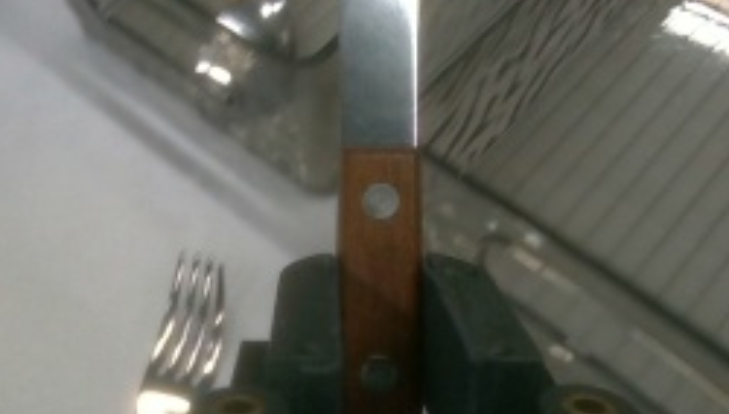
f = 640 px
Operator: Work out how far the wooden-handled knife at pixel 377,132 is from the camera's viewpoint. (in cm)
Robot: It's about 9.0 centimetres away.
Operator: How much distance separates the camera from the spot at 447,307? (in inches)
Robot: About 3.1 inches from the camera.
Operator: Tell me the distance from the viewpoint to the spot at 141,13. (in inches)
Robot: Depth: 8.7 inches.
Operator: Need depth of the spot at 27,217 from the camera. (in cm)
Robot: I'd estimate 24.3 centimetres.
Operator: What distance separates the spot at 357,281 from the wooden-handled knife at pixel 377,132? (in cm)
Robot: I'd say 2.1 centimetres.
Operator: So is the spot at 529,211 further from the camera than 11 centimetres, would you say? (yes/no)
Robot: yes
